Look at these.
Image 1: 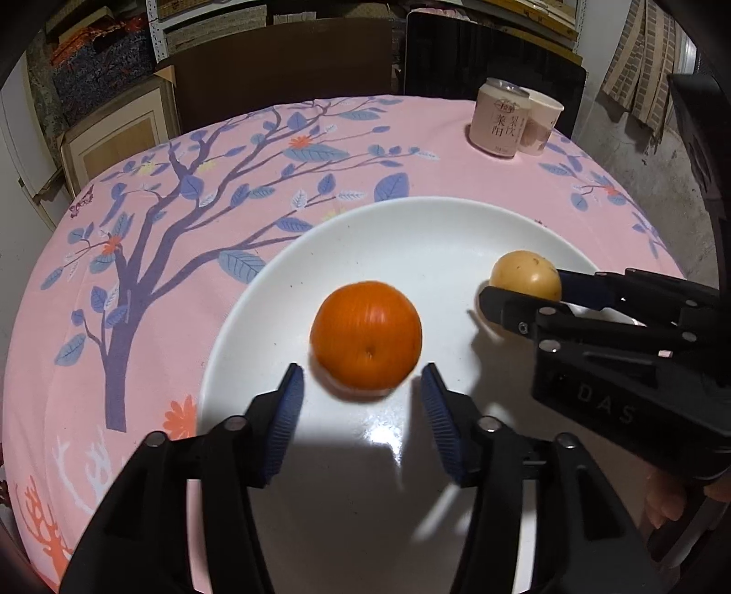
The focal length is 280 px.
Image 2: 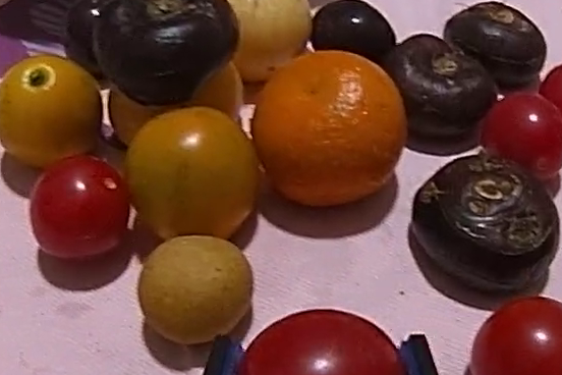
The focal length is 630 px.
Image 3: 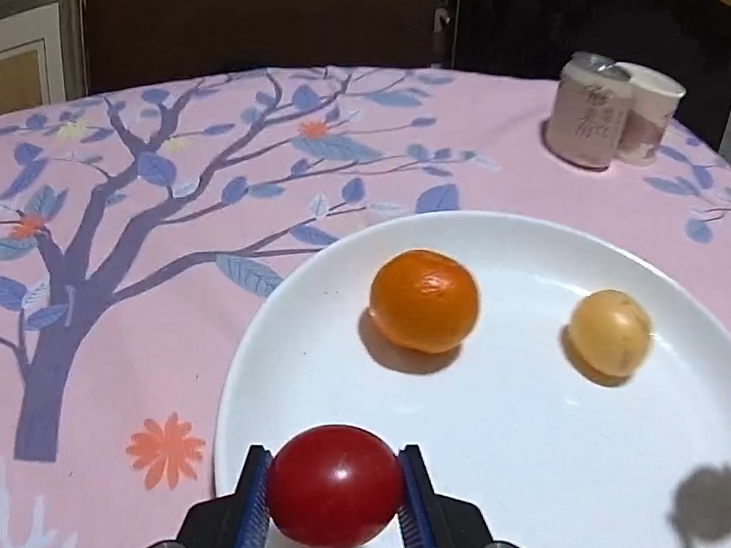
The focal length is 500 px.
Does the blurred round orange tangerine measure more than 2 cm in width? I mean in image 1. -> yes
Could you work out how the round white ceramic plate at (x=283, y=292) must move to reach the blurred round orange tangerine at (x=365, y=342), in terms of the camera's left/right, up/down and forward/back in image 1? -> 3.9 cm to the right, 1.8 cm down and 3.8 cm back
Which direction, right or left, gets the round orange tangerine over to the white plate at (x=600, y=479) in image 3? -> right
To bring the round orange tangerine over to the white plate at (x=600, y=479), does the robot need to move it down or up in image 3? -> down
